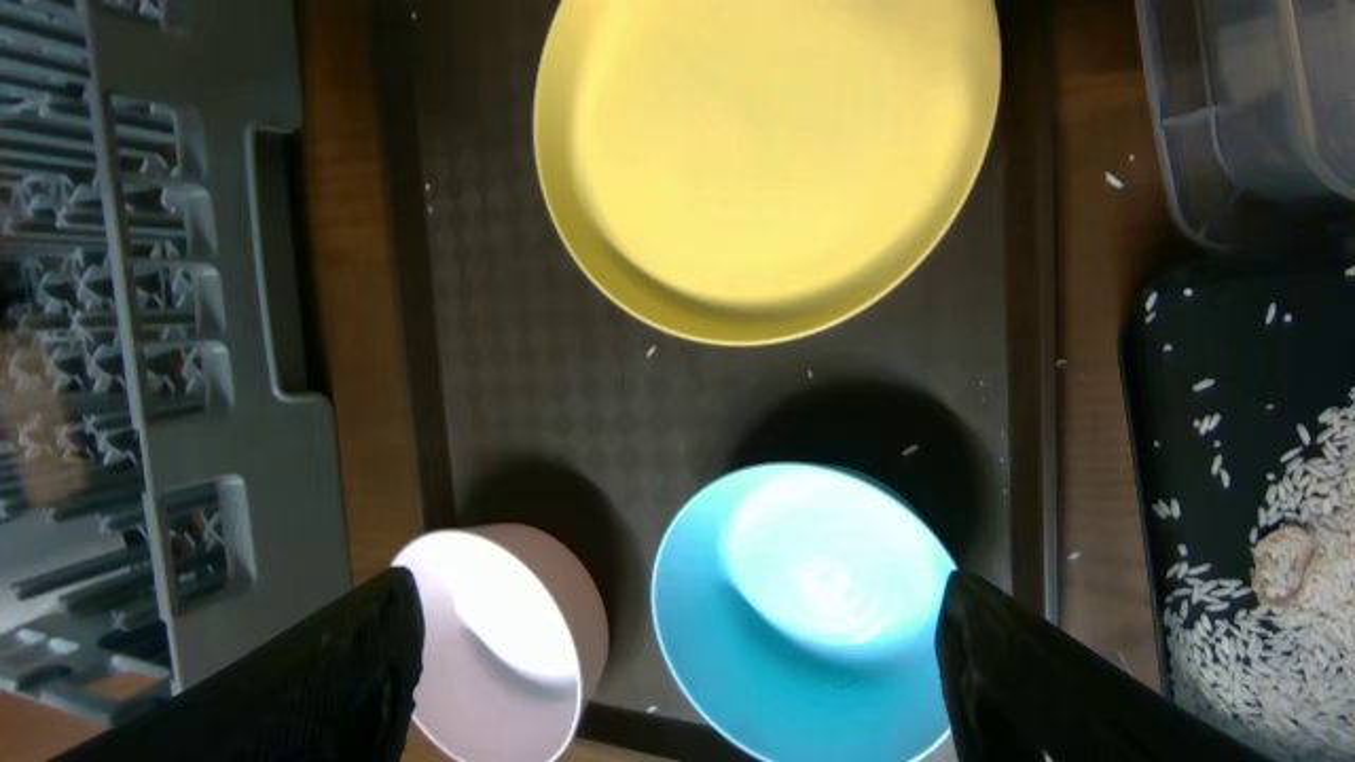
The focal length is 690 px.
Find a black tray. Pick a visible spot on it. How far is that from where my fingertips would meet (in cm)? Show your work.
Where the fingertips would meet: at (669, 630), depth ≈ 9.5 cm
Black tray: at (600, 424), depth ≈ 32.7 cm
Forward = object depth − fingertip depth = 32.7 − 9.5 = 23.2 cm
Right of the fingertips ≈ -3.3 cm
Down from the fingertips ≈ -1.3 cm
Distance = √(forward² + right² + down²) = √(23.2² + (-3.3)² + (-1.3)²) = 23.5 cm
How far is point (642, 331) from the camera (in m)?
0.312
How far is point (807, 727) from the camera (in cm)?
27.1
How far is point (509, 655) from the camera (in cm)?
36.6
